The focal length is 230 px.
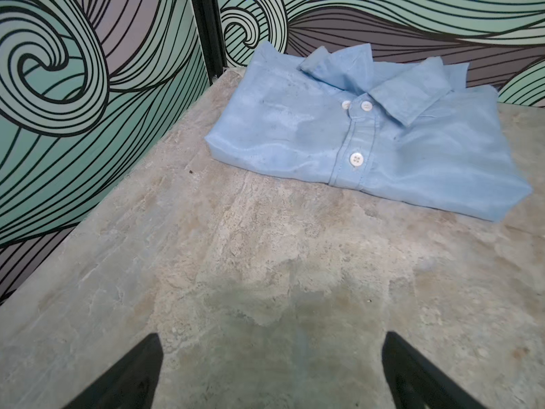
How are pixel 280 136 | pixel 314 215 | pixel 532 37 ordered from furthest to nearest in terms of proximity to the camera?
pixel 532 37, pixel 280 136, pixel 314 215

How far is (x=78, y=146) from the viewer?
24.8 centimetres

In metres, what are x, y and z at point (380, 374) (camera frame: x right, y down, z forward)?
(0.065, 0.095, 0.135)

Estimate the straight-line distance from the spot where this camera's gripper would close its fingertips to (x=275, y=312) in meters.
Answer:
0.068

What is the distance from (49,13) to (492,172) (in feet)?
1.303

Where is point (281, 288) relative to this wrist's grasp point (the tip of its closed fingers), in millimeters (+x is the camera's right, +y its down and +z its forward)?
(8, 6, 75)

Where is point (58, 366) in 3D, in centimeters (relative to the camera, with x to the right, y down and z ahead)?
(-13.6, 9.6, 14.2)

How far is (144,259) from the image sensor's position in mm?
186

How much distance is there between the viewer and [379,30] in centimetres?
34.0

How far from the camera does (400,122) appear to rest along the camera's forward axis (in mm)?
226

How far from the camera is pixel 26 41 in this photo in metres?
0.194

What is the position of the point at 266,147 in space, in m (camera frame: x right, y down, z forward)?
(-0.006, -0.052, 0.223)

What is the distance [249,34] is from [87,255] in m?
0.393

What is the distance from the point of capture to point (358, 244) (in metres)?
0.190

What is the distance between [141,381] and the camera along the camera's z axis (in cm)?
7.7

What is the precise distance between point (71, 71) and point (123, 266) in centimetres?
19.3

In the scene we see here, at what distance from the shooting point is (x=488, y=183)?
0.183 meters

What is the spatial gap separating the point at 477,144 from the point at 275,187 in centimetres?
18.5

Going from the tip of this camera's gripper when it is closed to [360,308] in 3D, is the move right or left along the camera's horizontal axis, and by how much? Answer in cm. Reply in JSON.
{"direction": "right", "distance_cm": 6.3}

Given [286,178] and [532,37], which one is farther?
[532,37]

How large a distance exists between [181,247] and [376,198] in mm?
184

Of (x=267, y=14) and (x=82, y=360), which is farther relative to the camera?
(x=267, y=14)

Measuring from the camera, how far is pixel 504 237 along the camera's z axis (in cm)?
19.2

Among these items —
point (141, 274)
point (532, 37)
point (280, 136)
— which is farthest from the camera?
point (532, 37)

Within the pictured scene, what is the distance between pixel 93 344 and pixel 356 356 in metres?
0.172

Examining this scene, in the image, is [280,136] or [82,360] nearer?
[82,360]

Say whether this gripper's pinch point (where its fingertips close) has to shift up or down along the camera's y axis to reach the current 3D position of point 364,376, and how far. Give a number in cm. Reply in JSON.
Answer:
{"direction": "down", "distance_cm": 4.3}
